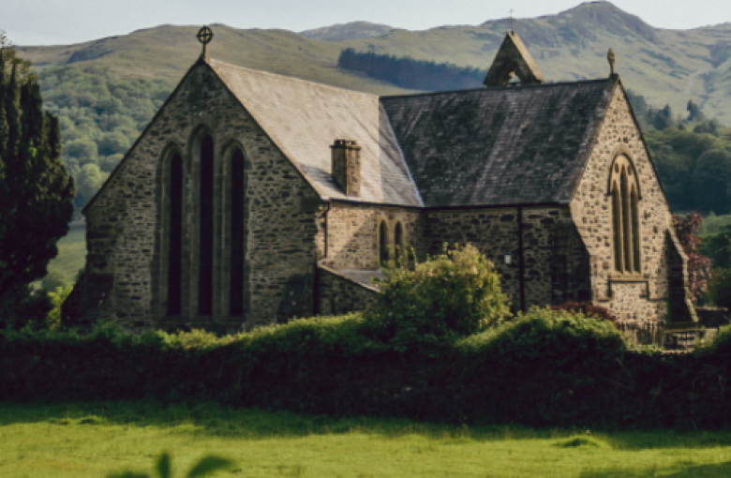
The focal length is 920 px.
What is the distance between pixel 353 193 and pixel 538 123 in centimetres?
840

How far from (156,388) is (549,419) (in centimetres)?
983

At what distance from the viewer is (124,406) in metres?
22.2

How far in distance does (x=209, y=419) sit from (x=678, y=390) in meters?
9.94

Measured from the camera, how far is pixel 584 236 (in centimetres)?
3144

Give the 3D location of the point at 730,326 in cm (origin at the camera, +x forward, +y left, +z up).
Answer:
(1831, -725, -174)

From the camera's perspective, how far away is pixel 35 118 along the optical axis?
3153 centimetres

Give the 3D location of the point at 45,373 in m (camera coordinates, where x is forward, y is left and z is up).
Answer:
(24.03, 8.35, -3.51)

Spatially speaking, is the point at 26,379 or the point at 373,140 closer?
the point at 26,379

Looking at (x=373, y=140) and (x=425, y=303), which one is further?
(x=373, y=140)

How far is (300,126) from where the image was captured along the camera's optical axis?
32.3m

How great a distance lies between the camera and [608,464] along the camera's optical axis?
15.1 metres

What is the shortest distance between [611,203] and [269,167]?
12.6 m

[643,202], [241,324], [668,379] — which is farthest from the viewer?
[643,202]

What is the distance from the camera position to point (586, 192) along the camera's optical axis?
3197 centimetres

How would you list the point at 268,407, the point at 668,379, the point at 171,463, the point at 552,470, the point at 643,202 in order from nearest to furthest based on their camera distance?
1. the point at 171,463
2. the point at 552,470
3. the point at 668,379
4. the point at 268,407
5. the point at 643,202

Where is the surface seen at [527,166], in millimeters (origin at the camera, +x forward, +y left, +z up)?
(33094, -5806, 2609)

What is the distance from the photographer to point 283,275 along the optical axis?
97.0 ft

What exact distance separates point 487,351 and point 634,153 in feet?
59.4

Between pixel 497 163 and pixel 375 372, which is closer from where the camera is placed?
pixel 375 372

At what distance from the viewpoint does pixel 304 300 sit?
28.1 meters

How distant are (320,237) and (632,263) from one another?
1273 centimetres

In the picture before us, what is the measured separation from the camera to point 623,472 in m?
14.4
